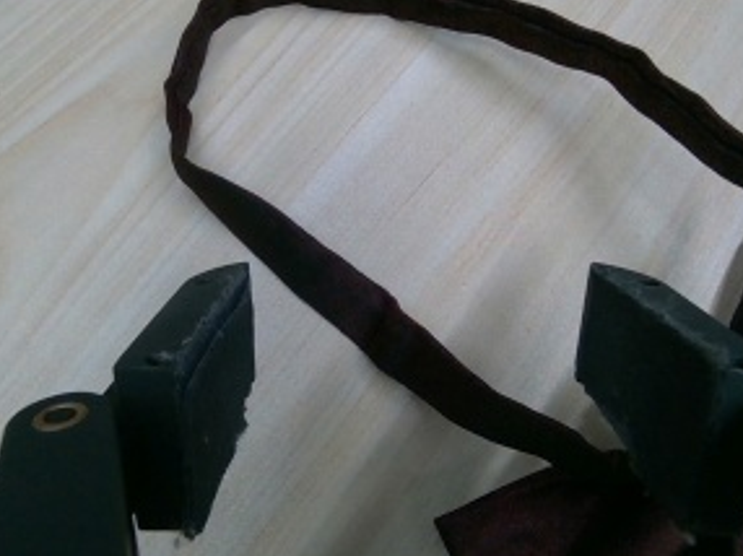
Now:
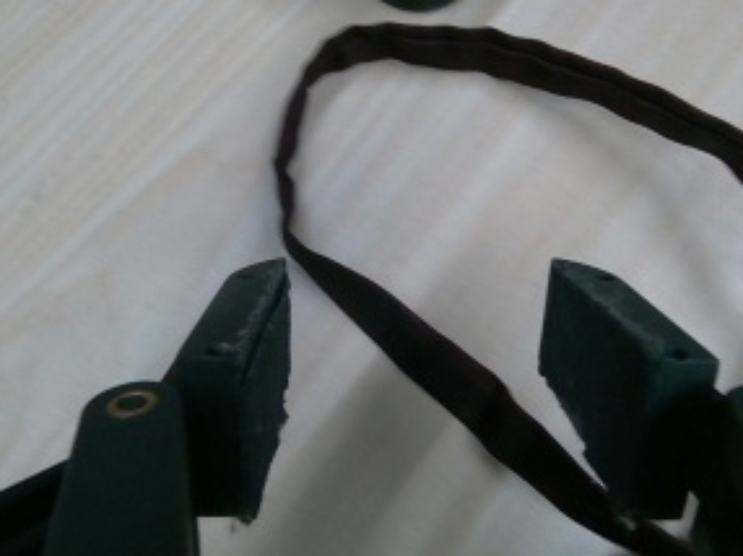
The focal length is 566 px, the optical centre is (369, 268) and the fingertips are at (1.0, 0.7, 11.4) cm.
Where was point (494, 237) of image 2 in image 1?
[393, 163]
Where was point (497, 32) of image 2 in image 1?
out of view
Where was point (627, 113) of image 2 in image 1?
[520, 41]
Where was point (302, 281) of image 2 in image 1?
[193, 210]
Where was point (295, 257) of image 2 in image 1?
[190, 183]
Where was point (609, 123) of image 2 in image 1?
[506, 59]
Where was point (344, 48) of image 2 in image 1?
out of view
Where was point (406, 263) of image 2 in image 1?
[304, 188]
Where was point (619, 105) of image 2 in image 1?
[511, 33]
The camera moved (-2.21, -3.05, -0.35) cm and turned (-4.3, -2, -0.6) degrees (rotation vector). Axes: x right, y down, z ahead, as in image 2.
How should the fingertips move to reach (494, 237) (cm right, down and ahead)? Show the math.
In image 1: (393, 163)
Lens distortion: small
With the camera's turn undone = (393, 163) rotated by (4.3, 2, 0.6) degrees = (415, 118)
Parallax in y = 118 − 237 = -119 px
Pixels from centre = 118 − 268 = -150 px
Depth = (focal length × move down − pixels from centre × move ahead) / parallax = (566 × (-3.05) − (-150) × (-0.35)) / (-119) = (-1726.3 − 52.5) / (-119) = -1778.8 / (-119) = 14.9 cm
Right of the camera = (x − centre x) × depth / focal length = (494 − 369) × 14.9 / 566 = 3.3 cm
Down from the camera = (y − centre y) × depth / focal length = (237 − 268) × 14.9 / 566 = -0.8 cm
From the fingertips = (right, down, depth) − fingertips = (3.3, -0.8, 14.9) − (1.0, 0.7, 11.4) = (2.3, -1.5, 3.5) cm
If I closed now, would that point be between the fingertips? no
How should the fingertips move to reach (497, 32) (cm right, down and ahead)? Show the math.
In image 1: out of view, so can't triangulate
Depth by eye ≈ 15.6 cm
Right of the camera = (x − centre x) × depth / focal length = (497 − 369) × 15.6 / 566 = 3.5 cm
Down from the camera = (y − centre y) × depth / focal length = (32 − 268) × 15.6 / 566 = -6.5 cm
From the fingertips = (right, down, depth) − fingertips = (3.5, -6.5, 15.6) − (1.0, 0.7, 11.4) = (2.5, -7.2, 4.2) cm
If I closed now, would that point be between the fingertips? no
